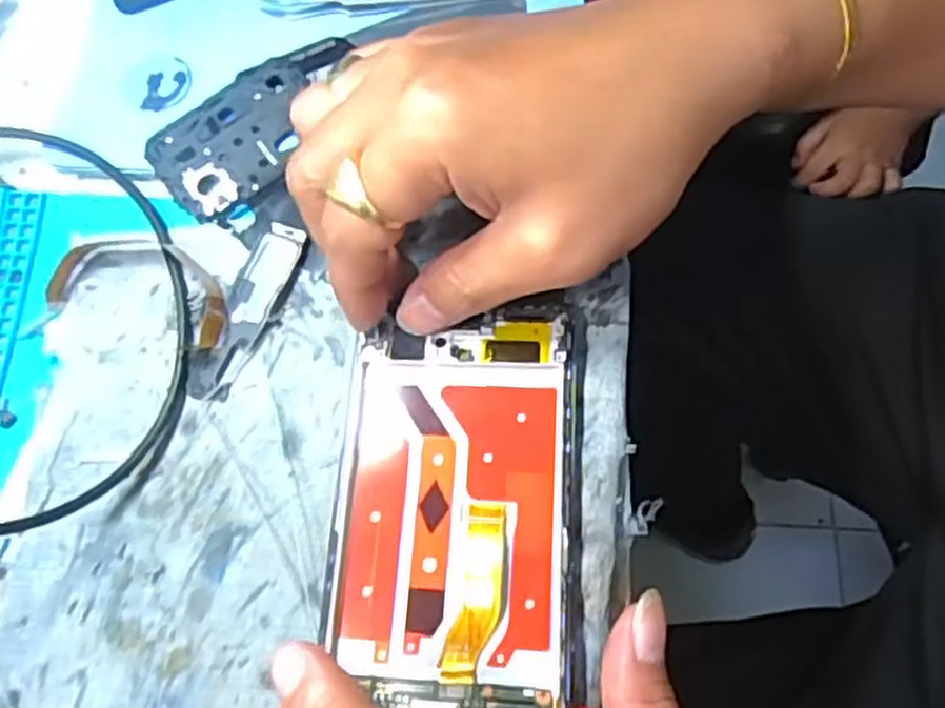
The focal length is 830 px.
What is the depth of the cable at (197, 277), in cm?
29.6
